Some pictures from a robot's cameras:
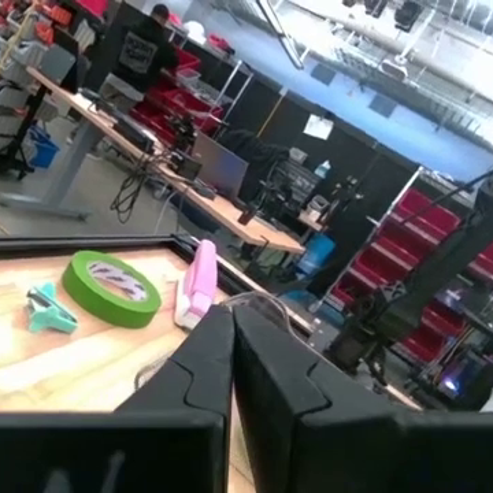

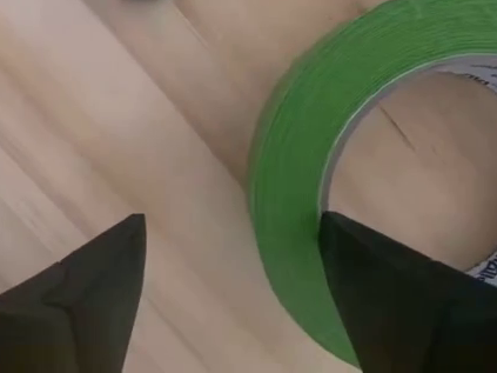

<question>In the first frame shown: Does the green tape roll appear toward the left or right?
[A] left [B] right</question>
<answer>[A]</answer>
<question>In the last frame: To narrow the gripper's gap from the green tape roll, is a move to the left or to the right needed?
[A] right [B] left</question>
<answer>[A]</answer>
